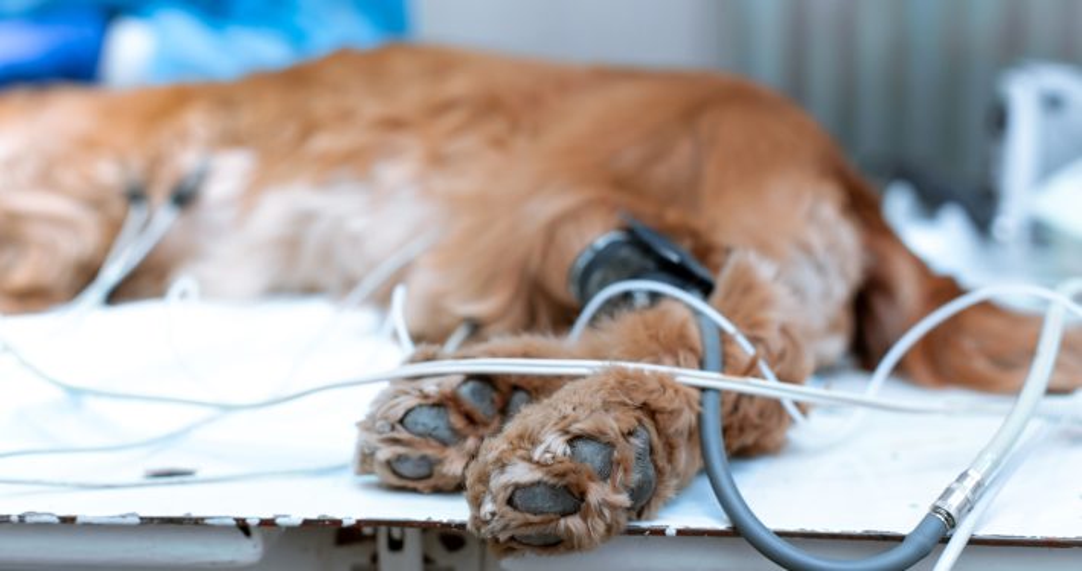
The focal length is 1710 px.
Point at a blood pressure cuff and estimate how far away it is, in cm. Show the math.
Position in the image: (636, 264)
Endpoints: (575, 262), (709, 271)
Apparent size = sqrt((709 - 575)^2 + (271 - 262)^2) = 134 px
Actual size: about 6.0 cm
Depth = focal length * actual size / apparent size = 1710 * 6.0 / 134 = 76.6 cm
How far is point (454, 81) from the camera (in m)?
1.029
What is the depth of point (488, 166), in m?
0.941
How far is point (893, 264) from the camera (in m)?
0.856
